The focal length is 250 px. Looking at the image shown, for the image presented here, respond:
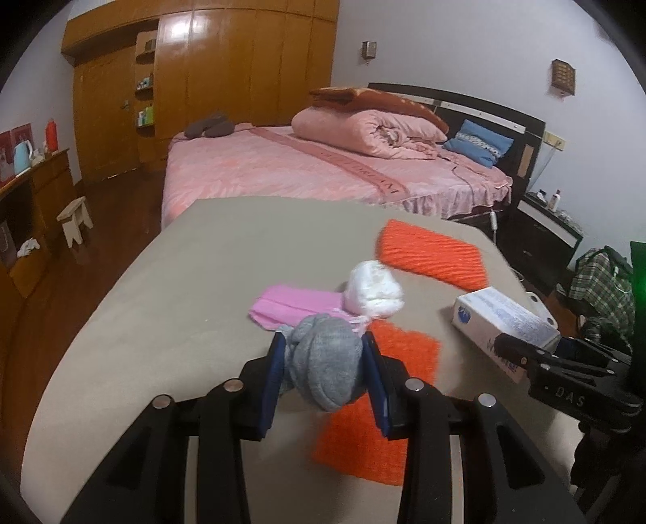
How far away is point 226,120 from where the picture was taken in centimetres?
140.3

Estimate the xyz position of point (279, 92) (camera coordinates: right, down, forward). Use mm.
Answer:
(-539, -2260, 2425)

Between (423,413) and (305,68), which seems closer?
(423,413)

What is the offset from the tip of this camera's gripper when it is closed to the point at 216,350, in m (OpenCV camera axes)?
(-0.085, 0.026, 0.048)

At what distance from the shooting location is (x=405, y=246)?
292 mm

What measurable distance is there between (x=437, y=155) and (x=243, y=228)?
1.49 m

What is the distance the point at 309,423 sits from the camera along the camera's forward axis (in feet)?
0.47

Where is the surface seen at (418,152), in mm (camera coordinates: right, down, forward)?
(495, -632, 1101)

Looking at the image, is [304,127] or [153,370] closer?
[153,370]

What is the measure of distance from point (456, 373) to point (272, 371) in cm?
16.9

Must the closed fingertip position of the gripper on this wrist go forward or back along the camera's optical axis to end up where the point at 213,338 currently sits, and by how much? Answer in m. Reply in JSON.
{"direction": "forward", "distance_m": 0.057}

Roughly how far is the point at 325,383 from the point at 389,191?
729 mm

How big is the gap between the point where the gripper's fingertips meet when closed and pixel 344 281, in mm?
132

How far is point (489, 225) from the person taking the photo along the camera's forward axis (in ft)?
3.86

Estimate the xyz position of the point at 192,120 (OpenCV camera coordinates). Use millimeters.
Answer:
(-1478, -1748, 2118)

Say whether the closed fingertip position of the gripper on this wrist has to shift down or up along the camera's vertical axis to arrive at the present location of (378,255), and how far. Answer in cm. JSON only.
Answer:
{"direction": "up", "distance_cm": 5.8}

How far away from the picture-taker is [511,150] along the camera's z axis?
46.43 inches

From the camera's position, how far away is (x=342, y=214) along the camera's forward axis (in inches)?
15.01

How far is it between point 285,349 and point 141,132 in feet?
10.84

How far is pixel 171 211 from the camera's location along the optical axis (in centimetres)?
50.0

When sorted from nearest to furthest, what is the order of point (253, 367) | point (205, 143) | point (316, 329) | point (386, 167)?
point (253, 367) → point (316, 329) → point (386, 167) → point (205, 143)

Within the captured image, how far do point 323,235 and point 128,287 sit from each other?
0.26 metres

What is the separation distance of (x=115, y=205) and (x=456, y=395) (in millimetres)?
2513

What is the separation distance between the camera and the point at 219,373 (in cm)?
16.4

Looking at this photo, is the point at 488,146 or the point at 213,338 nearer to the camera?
the point at 213,338

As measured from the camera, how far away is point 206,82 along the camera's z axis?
6.232 feet

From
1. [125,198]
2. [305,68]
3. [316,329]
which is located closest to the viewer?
[316,329]
